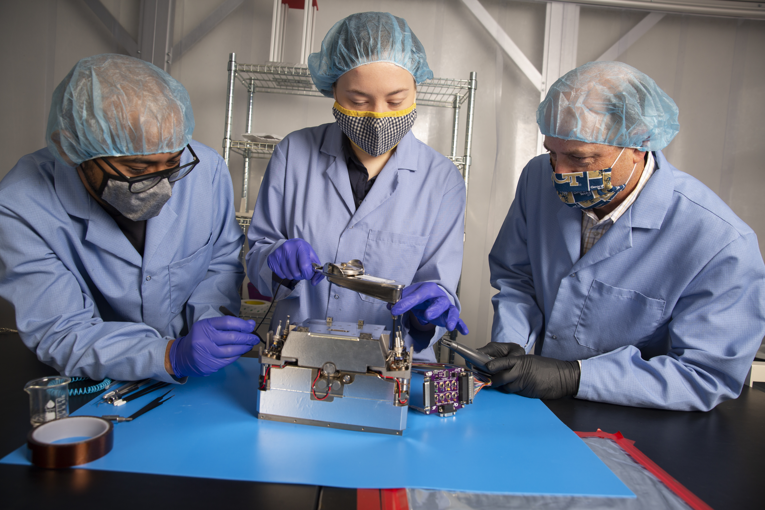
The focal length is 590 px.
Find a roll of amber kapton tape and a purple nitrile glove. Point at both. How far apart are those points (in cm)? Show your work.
Roll of amber kapton tape: at (74, 449), depth ≈ 66.6 cm
Purple nitrile glove: at (212, 346), depth ≈ 87.0 cm
Difference in the image plane ≈ 12.8 cm
Depth difference = 87.0 − 66.6 = 20.4 cm
Total distance = √(difference in the image plane² + depth difference²) = √(12.8² + 20.4²) = 24.1 cm
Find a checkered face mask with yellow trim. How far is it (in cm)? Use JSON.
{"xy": [375, 127], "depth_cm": 101.9}
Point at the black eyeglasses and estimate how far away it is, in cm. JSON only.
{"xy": [153, 176], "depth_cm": 90.8}
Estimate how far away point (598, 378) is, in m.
0.947
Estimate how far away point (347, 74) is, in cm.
104.5
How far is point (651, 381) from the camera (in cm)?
94.0
